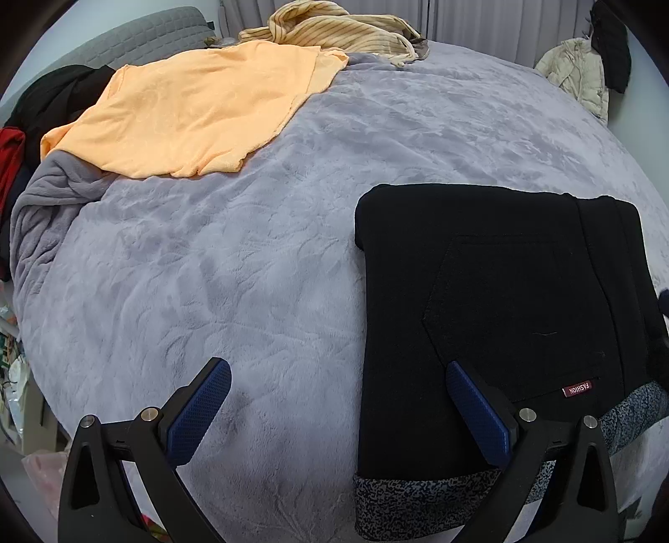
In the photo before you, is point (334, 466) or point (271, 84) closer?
point (334, 466)

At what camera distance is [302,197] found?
8.62 inches

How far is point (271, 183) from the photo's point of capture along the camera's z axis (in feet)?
0.75

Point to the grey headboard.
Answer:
(138, 37)

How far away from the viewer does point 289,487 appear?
104 mm

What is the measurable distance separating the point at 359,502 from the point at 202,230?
0.755 feet

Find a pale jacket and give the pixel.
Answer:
[576, 70]

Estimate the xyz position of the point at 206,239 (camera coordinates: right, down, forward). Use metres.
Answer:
(-0.110, -0.038, 0.197)

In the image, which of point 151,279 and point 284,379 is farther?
point 151,279

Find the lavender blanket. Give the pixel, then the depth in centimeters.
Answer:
[259, 272], 17.7 centimeters

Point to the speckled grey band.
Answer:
(418, 501)

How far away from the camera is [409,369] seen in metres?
0.11

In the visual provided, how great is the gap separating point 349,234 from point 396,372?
0.12 meters

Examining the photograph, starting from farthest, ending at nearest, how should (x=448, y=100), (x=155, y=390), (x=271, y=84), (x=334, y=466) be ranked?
(x=271, y=84)
(x=448, y=100)
(x=155, y=390)
(x=334, y=466)

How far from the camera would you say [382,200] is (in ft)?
0.50

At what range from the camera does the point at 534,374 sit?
95 mm

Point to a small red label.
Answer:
(576, 389)

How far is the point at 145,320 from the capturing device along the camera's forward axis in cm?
15.8

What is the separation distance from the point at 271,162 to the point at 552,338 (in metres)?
0.29

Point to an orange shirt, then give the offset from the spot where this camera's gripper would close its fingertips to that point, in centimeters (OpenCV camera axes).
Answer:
(200, 112), offset (-22.8, -32.5, 18.9)

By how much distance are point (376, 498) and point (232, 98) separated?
20.55 inches

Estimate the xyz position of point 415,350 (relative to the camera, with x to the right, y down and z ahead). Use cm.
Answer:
(3.6, 3.0, 11.0)

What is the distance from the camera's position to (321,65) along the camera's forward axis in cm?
41.3
